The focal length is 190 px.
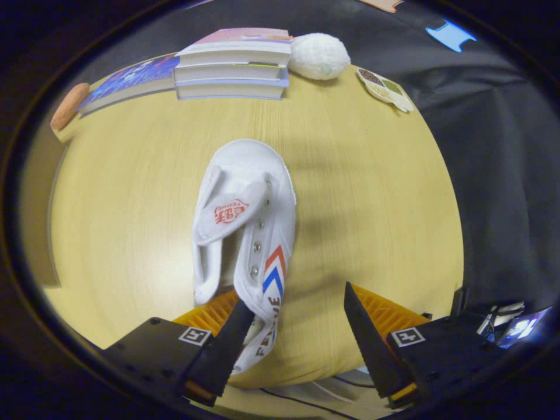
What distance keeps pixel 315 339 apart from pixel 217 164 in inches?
9.49

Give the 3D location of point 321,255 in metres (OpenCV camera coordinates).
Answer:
(0.046, 0.059, 0.205)

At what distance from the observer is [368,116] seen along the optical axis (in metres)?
0.31

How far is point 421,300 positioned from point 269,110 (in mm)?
429

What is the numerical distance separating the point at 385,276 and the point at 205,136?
0.32 m

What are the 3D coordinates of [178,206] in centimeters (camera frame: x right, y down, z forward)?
(-11.2, -0.6, 19.0)

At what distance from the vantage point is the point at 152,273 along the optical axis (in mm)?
159

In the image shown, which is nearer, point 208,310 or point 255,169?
point 208,310

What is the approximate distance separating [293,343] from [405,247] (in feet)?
0.71

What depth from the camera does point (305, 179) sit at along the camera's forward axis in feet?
0.76

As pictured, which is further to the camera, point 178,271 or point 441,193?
point 441,193

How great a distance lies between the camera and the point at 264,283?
13.4 cm

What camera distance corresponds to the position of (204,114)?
0.760 ft

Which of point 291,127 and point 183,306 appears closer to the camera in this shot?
point 183,306

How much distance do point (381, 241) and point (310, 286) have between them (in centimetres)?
11.9

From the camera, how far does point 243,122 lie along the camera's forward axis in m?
0.24

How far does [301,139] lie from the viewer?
9.93 inches

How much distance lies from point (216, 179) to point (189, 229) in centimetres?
7.1

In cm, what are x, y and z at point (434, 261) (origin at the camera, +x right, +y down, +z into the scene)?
(26.7, 10.3, 24.3)

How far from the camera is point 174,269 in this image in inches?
6.58

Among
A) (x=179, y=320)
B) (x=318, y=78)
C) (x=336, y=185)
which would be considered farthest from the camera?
(x=318, y=78)

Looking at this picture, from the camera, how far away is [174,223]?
18.3cm

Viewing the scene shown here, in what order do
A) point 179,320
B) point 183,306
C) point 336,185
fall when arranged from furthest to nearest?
point 336,185, point 183,306, point 179,320
